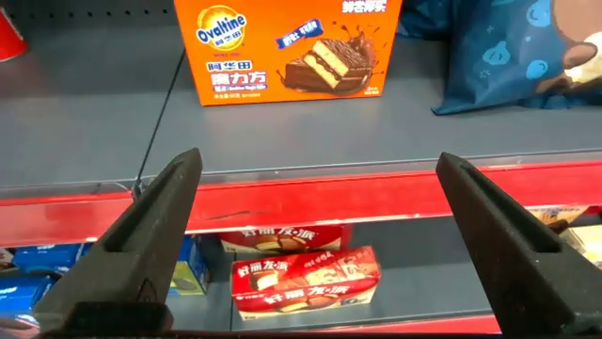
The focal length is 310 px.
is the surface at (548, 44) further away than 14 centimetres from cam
yes
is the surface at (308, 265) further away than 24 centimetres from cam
yes
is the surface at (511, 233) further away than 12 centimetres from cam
no
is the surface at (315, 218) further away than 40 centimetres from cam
no
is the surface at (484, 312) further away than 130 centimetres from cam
no
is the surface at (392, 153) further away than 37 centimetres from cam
no
